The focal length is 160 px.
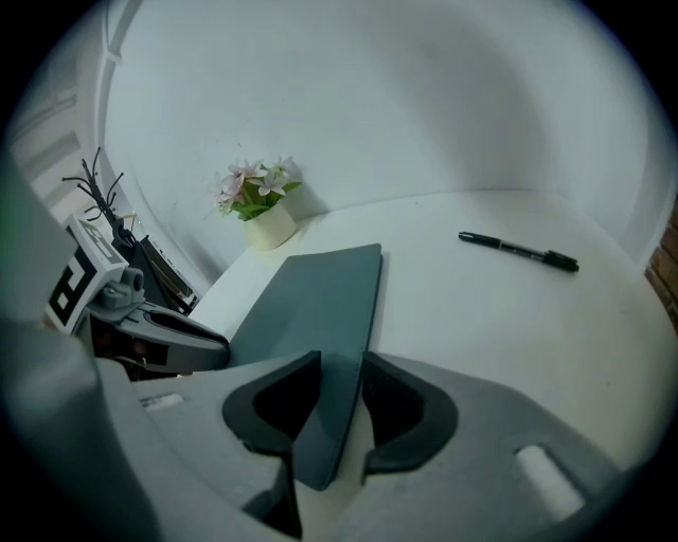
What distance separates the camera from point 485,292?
0.12 meters

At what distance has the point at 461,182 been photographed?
26.1cm

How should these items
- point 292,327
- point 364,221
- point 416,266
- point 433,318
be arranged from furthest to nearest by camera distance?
1. point 364,221
2. point 416,266
3. point 292,327
4. point 433,318

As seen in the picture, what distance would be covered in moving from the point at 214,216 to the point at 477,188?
866 millimetres

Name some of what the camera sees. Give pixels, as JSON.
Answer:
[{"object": "black pen", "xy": [519, 251]}]

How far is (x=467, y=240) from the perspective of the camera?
0.547 ft

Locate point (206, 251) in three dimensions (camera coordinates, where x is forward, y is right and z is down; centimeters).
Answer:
(76.1, -77.1, -11.1)

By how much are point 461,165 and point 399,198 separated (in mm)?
148

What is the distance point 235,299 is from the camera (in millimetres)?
249

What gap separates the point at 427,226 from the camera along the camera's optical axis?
219 millimetres

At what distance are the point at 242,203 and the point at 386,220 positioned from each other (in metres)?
0.29

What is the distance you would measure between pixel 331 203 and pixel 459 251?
12.34 inches

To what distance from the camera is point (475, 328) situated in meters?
0.10

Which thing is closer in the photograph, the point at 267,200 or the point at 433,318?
the point at 433,318

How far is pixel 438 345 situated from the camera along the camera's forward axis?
0.341ft

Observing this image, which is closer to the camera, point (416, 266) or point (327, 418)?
point (327, 418)

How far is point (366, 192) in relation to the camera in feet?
1.13

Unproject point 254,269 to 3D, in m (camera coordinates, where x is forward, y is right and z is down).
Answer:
(0.303, -0.174, -0.003)
